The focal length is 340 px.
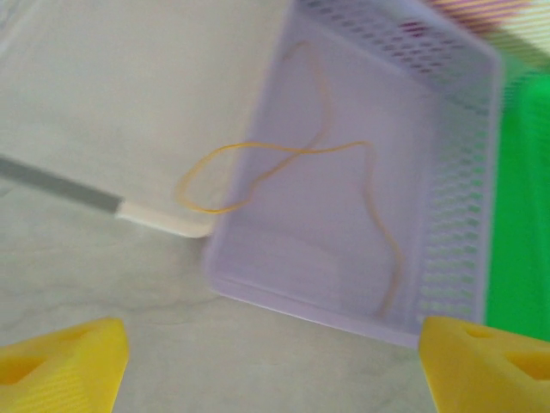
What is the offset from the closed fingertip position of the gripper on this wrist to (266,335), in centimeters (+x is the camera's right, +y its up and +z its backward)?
(-0.4, -8.3, -22.0)

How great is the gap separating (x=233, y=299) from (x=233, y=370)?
0.199 feet

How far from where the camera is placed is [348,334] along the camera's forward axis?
342 millimetres

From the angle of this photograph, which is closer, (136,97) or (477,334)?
(477,334)

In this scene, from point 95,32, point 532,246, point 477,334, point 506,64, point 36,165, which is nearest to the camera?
point 477,334

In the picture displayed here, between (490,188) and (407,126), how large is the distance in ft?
0.413

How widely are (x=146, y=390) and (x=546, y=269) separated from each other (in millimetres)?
373

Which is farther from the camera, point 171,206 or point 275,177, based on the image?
point 275,177

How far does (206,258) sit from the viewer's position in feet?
0.730

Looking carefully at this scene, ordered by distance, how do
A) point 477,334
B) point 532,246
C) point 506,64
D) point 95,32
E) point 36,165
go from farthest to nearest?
point 506,64, point 532,246, point 95,32, point 36,165, point 477,334

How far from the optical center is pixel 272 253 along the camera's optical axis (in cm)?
32.5

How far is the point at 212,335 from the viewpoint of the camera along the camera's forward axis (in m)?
0.296

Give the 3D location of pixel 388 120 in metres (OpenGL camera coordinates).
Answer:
(0.142, 0.104, -0.405)

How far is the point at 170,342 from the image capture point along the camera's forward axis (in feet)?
0.927

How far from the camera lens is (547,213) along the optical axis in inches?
18.82

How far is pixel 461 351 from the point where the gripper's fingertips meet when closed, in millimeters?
46

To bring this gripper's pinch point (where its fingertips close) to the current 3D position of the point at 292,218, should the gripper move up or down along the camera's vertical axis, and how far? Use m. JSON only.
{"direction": "up", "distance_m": 0.025}

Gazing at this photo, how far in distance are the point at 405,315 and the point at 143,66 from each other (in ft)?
1.201

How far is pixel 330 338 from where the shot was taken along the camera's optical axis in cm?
33.4

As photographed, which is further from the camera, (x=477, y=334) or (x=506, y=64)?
(x=506, y=64)

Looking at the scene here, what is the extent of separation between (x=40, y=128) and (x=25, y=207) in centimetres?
6.6

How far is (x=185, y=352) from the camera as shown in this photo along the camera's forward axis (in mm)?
285

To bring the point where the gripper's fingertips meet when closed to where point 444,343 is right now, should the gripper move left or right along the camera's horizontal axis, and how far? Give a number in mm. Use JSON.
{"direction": "right", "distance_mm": 42}

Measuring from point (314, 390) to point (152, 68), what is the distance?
0.340 meters

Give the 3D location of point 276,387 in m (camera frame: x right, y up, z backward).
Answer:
(0.006, -0.164, -0.307)

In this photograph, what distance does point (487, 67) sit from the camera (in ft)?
1.256

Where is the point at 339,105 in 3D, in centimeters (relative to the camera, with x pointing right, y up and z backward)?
(7.8, 11.6, -38.3)
